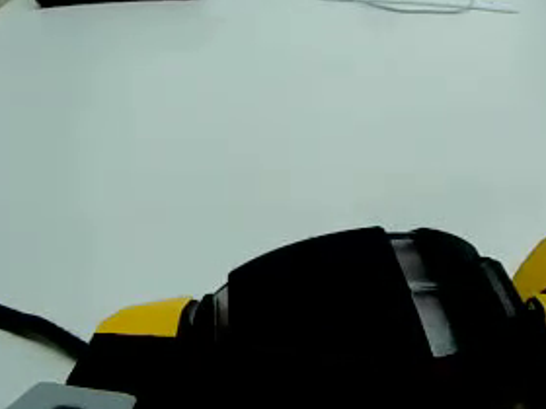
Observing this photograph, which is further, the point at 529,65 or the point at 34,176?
the point at 529,65

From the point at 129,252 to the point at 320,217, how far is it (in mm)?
98

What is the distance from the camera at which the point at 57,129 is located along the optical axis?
10.18 inches

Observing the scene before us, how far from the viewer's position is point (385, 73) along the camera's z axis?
0.32 meters

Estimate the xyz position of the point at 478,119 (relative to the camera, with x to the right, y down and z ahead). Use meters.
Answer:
(0.151, -0.060, 0.273)

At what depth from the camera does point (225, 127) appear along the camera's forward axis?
0.26 metres

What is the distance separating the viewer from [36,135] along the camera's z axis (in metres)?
0.25

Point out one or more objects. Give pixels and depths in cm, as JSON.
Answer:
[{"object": "black tape measure", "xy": [357, 371], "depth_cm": 7.2}]

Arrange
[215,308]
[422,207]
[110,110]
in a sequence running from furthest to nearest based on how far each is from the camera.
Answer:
[110,110]
[422,207]
[215,308]

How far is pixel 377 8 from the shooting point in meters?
0.44

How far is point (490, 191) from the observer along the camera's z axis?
0.718ft

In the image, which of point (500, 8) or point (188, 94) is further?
point (500, 8)

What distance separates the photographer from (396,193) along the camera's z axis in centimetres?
22.1

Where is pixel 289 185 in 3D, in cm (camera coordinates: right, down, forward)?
(0.9, -1.0, 22.6)

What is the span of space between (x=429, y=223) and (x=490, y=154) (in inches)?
3.26

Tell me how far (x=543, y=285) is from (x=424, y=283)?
84 mm

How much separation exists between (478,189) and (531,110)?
0.13 m

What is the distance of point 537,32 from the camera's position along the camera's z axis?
16.72 inches
